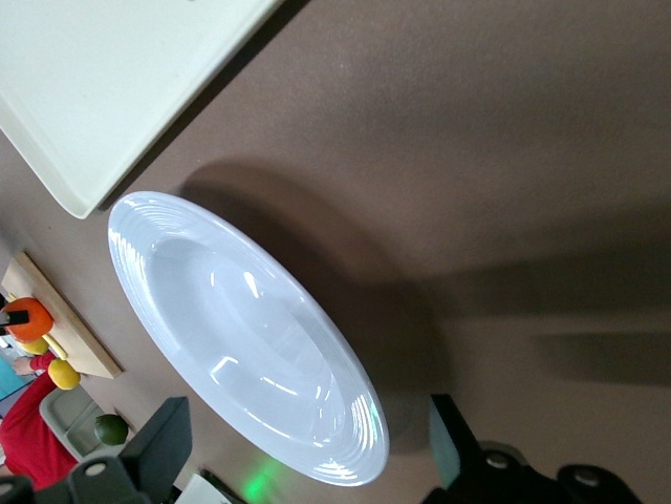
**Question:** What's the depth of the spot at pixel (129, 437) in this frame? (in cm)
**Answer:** 98.7 cm

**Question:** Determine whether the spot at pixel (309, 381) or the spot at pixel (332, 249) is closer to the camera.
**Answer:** The spot at pixel (332, 249)

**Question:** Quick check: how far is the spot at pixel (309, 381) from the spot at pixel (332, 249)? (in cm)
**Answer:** 11.3 cm

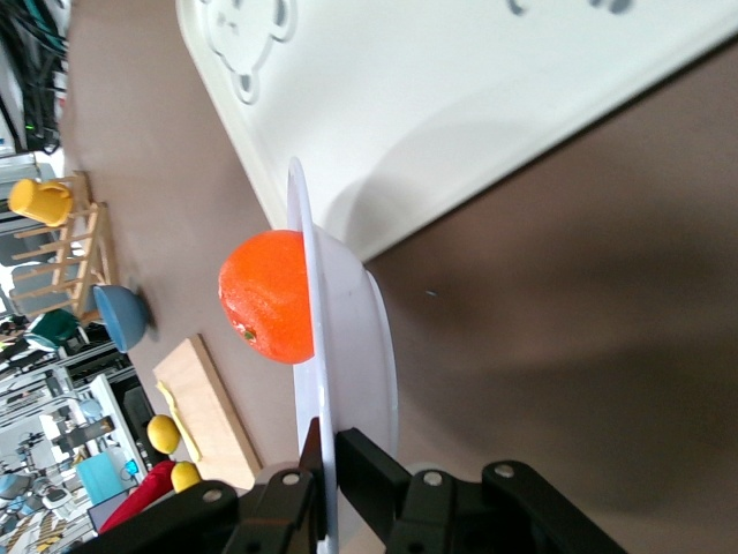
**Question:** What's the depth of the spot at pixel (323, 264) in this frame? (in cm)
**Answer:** 16.2 cm

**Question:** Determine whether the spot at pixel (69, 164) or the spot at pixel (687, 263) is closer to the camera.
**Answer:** The spot at pixel (687, 263)

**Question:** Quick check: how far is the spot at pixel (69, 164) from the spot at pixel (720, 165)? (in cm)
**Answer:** 108.0 cm

